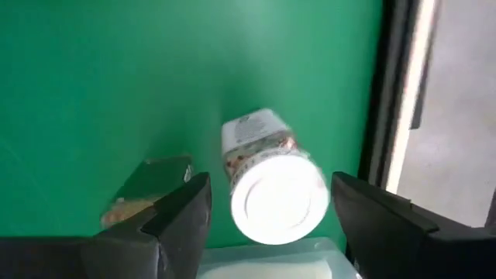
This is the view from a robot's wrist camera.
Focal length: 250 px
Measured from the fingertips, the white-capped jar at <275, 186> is 0.004 meters away.
